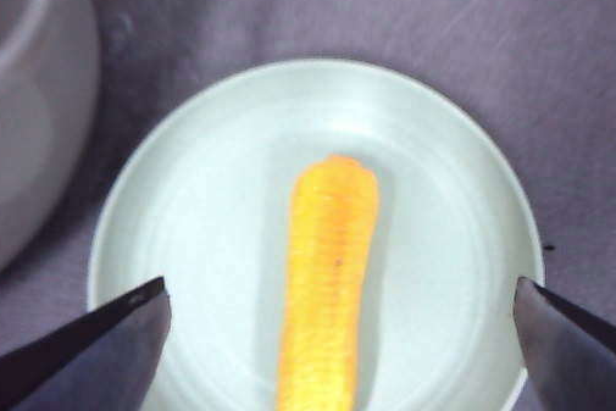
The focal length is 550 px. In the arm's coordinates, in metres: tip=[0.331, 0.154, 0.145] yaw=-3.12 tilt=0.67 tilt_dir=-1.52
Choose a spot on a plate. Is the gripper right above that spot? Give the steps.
Plate: pixel (199, 235)
Spot straight below the gripper: (344, 316)
Gap right in the image ≈ -0.071 m
Gap up in the image ≈ 0.040 m
Image right, in the arm's axes = (cos(yaw), sin(yaw)) = (cos(-3.12), sin(-3.12)) = (-1.000, -0.022)
Image up, in the arm's axes = (-sin(yaw), cos(yaw)) = (0.022, -1.000)
Move = gap right · image right + gap up · image up = -0.071 · (-1.000, -0.022) + 0.040 · (0.022, -1.000) = (0.072, -0.038) m
Goal = tip + move = (0.331, 0.154) + (0.072, -0.038) = (0.403, 0.116) m
Distance to move = √(0.072² + (-0.038)²) = 0.081 m
Lined up (within 0.02 m)? 0.081 ≥ 0.02, so no
